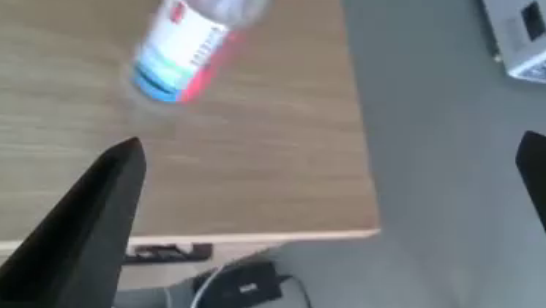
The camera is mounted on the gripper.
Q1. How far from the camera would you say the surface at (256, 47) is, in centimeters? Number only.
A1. 47.4

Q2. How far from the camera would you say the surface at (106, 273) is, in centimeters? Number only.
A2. 9.5

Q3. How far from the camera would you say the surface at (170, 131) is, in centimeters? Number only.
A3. 39.6

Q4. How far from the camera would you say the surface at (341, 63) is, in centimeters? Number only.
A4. 52.4

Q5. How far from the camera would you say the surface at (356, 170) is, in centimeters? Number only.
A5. 47.9

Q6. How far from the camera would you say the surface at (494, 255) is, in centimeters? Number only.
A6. 168.4

